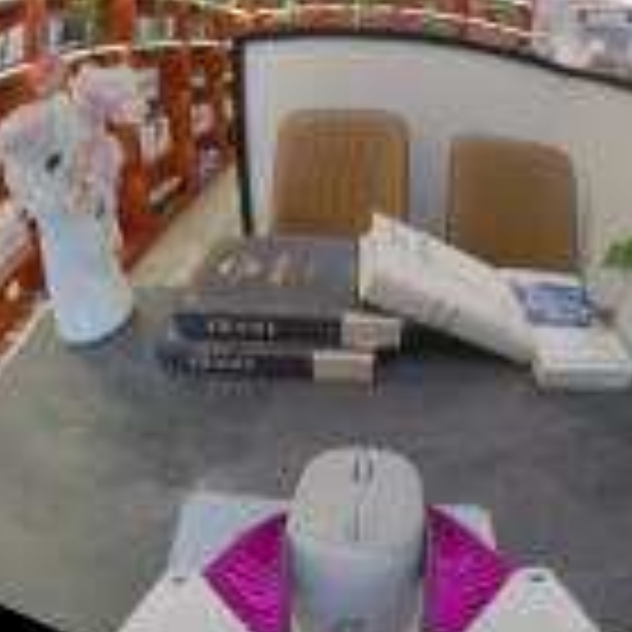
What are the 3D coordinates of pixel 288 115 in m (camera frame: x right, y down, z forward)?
(-0.096, -0.631, 1.136)

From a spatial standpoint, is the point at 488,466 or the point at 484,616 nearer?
the point at 484,616

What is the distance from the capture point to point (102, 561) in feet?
0.804

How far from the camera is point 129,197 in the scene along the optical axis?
2.261 metres

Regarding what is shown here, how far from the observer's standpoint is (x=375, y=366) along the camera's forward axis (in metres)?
0.422

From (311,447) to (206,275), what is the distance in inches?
9.32

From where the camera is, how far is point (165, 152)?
262.0 centimetres

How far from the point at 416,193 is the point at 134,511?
4.261 ft

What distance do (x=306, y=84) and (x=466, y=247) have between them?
75.7 cm

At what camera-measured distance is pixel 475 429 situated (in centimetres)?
34.6

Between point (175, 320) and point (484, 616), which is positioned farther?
point (175, 320)

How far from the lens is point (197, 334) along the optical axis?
1.361 ft

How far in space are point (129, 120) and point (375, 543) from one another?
41.7cm

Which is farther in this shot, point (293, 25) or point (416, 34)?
point (293, 25)

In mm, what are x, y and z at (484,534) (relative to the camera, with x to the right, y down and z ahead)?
(131, 171, 259)

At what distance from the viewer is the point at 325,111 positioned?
3.699 ft

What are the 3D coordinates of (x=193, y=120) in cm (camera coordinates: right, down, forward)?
(-101.0, -159.2, 282.1)

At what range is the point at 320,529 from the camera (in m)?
0.111

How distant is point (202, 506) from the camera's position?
29.1cm

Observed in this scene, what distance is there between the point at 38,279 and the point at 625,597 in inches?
91.08

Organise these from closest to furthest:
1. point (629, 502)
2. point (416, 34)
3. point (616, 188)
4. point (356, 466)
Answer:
point (356, 466) < point (629, 502) < point (616, 188) < point (416, 34)

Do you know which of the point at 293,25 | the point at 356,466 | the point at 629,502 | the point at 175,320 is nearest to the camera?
the point at 356,466

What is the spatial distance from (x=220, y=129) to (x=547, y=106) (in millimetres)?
3247
